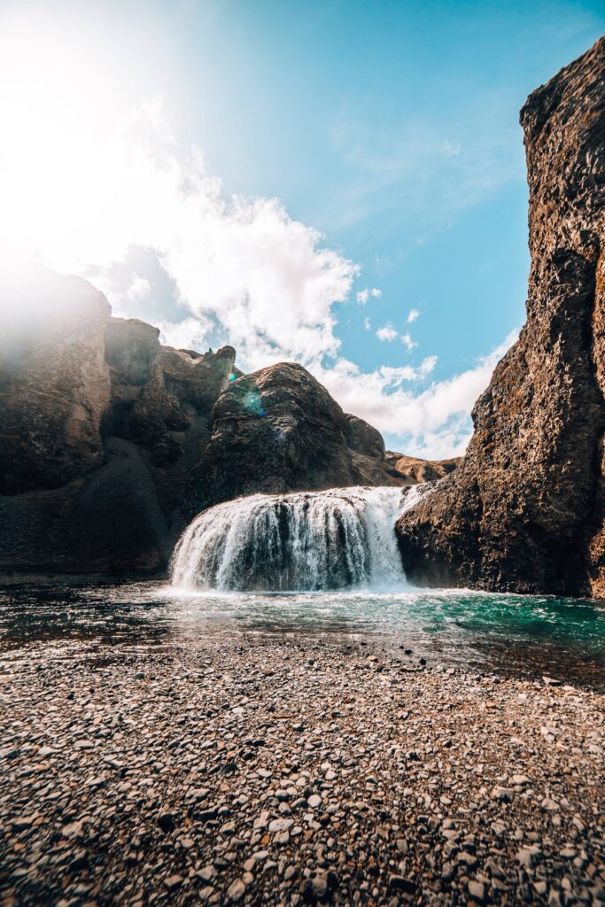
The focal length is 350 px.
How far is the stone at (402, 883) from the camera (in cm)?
263.2
